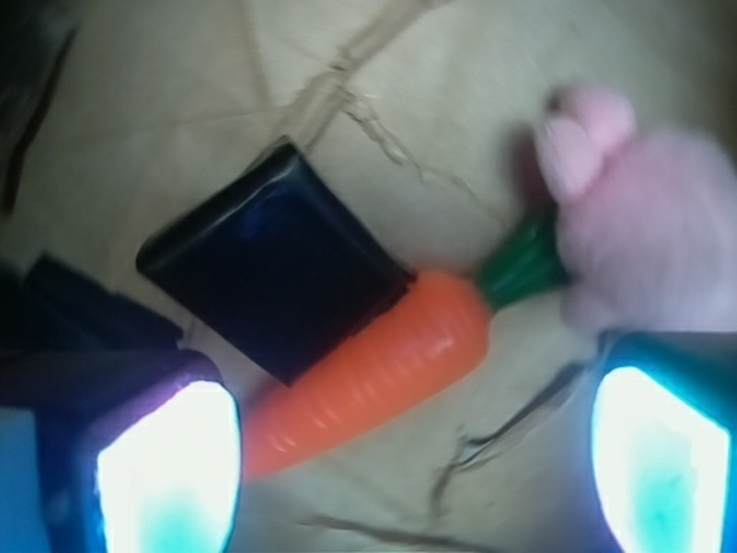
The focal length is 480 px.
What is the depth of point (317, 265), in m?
0.114
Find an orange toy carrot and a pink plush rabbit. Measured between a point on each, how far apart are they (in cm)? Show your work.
Orange toy carrot: at (372, 370), depth ≈ 11.8 cm
Pink plush rabbit: at (654, 223), depth ≈ 10.2 cm
Difference across the image ≈ 7.2 cm
Depth difference = 11.8 - 10.2 = 1.6 cm
Distance = √(difference across the image² + depth difference²) = √(7.2² + 1.6²) = 7.4 cm
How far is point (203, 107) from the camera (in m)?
0.120
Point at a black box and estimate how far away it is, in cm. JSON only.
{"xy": [272, 261], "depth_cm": 11.2}
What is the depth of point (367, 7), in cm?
11.8
